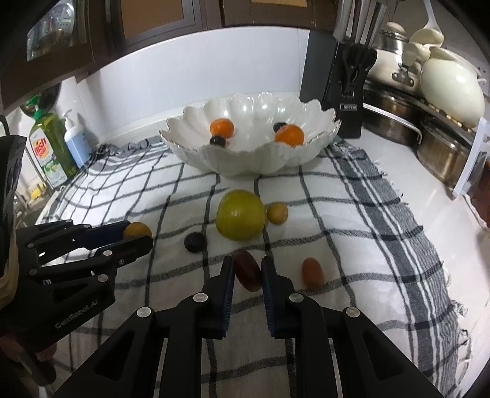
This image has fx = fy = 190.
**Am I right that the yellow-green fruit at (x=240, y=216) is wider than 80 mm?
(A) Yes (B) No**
(B)

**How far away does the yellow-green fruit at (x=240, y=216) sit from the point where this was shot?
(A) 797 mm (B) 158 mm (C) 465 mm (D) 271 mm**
(B)

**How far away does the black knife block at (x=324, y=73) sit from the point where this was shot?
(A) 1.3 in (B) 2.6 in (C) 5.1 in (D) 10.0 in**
(D)

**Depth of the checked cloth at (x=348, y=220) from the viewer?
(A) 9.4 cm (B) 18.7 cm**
(B)

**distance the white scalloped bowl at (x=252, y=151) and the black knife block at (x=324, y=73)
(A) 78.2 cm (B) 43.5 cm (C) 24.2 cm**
(C)

